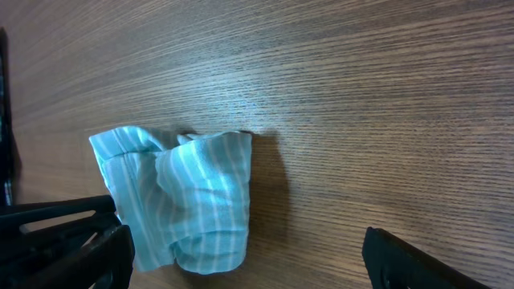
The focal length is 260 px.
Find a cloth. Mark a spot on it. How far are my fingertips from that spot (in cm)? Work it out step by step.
Where the fingertips would meet: at (253, 239), depth ≈ 9.5 cm
Cloth: at (177, 185), depth ≈ 17.4 cm
Ahead = object depth - fingertip depth = 17.4 - 9.5 = 7.9 cm
Right of the fingertips ≈ -5.1 cm
Down from the fingertips ≈ -0.7 cm
Straight-line distance = √(ahead² + right² + down²) = √(7.9² + (-5.1)² + (-0.7)²) = 9.4 cm
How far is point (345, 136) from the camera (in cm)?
15.7
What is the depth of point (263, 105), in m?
0.185
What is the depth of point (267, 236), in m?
0.194
